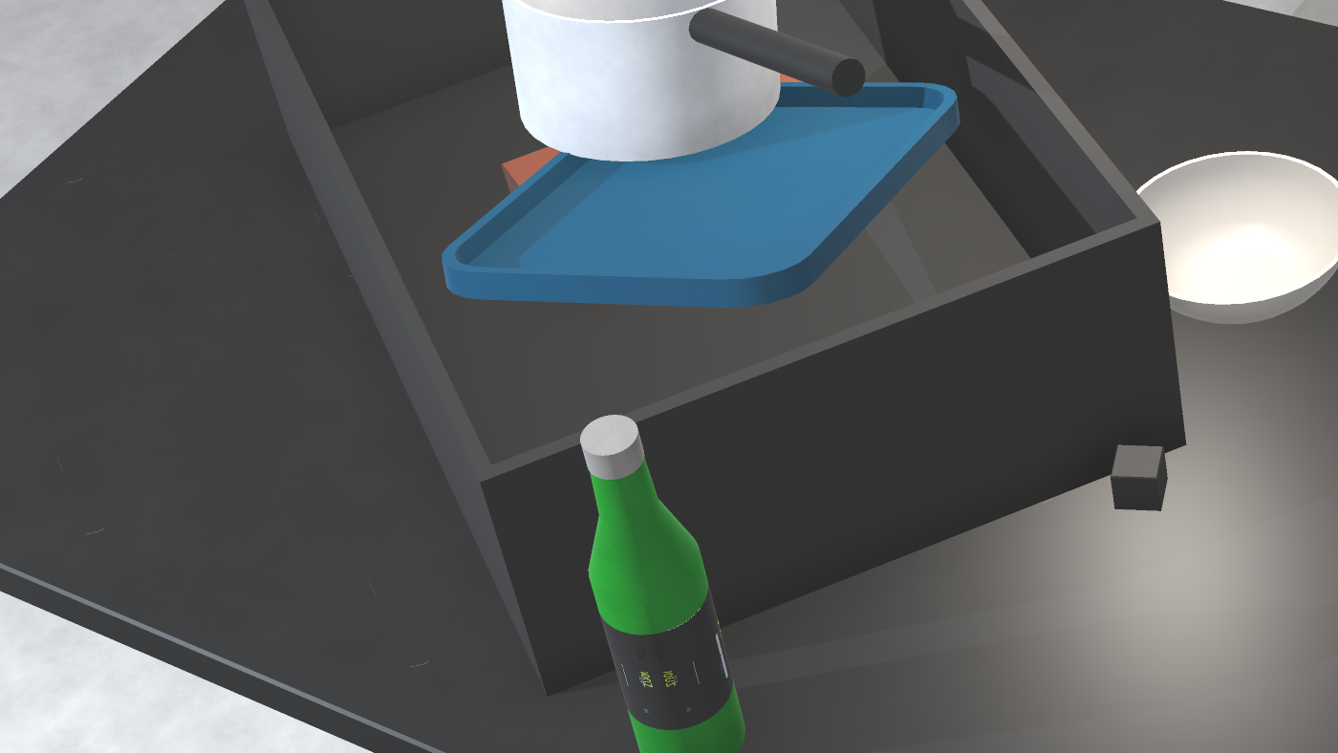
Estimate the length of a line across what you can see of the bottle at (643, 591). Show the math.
Physical size ≈ 5.8 cm
Edge pixels: (597, 604), (705, 575)
Size in pixels = √((705 - 597)² + (604 - 575)²) = 112 px
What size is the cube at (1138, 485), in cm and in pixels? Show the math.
Physical size ≈ 3.7 cm
Edge pixels: (1137, 510), (1140, 446)
Size in pixels = √((1140 - 1137)² + (510 - 446)²) = 64 px
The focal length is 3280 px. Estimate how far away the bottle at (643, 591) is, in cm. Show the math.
Distance from the camera = focal length × physical size / size in pixels = 3280 × 5.8 / 112 = 169.9 cm
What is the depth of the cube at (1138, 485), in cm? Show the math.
Distance from the camera = focal length × physical size / size in pixels = 3280 × 3.7 / 64 = 189.6 cm
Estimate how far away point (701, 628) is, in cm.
173.2
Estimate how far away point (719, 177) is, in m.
1.978
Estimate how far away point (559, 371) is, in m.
2.063
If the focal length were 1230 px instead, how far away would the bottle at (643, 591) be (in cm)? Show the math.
Distance from the camera = focal length × physical size / size in pixels = 1230 × 5.8 / 112 = 63.7 cm
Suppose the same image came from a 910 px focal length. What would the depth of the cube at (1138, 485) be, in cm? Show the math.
Distance from the camera = focal length × physical size / size in pixels = 910 × 3.7 / 64 = 52.6 cm
